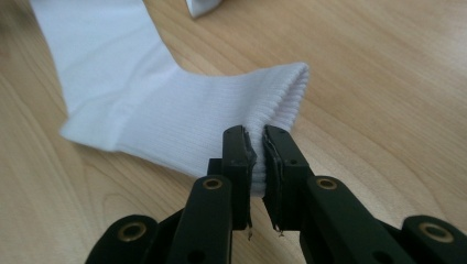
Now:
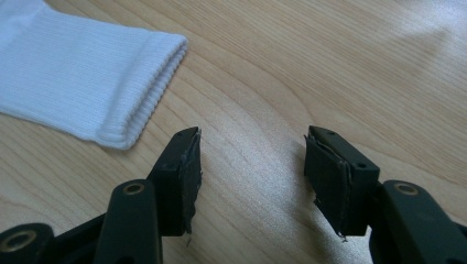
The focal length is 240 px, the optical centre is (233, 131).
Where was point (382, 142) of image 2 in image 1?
out of view
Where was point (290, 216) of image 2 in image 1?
out of view
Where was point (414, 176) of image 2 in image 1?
out of view
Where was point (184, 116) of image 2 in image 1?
hidden
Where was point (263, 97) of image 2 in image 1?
[387, 177]
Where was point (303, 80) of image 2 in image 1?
[426, 164]
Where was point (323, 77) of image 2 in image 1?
[447, 162]
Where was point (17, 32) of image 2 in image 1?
[155, 89]
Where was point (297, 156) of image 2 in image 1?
hidden
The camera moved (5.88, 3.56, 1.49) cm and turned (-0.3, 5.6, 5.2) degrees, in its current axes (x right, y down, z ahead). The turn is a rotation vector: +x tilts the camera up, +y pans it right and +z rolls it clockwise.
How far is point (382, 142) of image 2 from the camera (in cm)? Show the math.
In image 1: out of view, so can't triangulate
Estimated depth ≈ 11.4 cm
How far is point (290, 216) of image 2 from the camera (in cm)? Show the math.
In image 1: out of view, so can't triangulate
Estimated depth ≈ 10.3 cm
